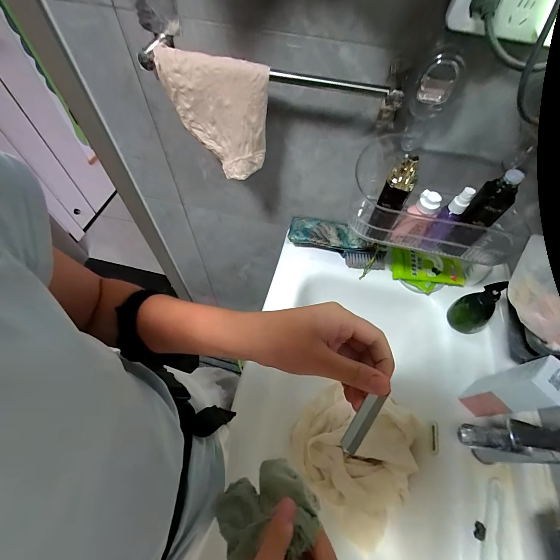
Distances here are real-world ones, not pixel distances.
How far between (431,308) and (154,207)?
0.760 m

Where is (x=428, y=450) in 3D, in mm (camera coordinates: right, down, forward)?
(275, 315, 530)

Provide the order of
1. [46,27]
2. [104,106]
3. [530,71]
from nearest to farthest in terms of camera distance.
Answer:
[530,71] < [46,27] < [104,106]

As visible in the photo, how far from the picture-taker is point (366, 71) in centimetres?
44.7

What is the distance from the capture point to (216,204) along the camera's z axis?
0.740m

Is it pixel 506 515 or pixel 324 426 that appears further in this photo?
pixel 324 426

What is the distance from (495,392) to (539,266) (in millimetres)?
206

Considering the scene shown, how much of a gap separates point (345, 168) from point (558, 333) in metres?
0.426

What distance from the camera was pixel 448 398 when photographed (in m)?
0.554

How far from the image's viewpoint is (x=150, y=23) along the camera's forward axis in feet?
1.469

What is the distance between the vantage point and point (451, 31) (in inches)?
13.75

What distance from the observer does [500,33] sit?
12.94 inches

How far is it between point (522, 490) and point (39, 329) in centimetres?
65.3

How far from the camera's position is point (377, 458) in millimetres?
529

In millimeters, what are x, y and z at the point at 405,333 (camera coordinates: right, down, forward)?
(280, 118, 637)

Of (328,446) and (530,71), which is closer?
(530,71)

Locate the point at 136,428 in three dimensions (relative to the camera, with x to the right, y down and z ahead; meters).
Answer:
(-0.122, 0.126, 0.244)

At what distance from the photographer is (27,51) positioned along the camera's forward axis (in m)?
1.161

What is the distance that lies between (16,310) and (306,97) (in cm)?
45.0

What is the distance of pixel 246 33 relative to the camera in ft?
1.412

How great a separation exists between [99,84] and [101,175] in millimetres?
1284

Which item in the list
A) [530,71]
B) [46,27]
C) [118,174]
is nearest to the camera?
[530,71]
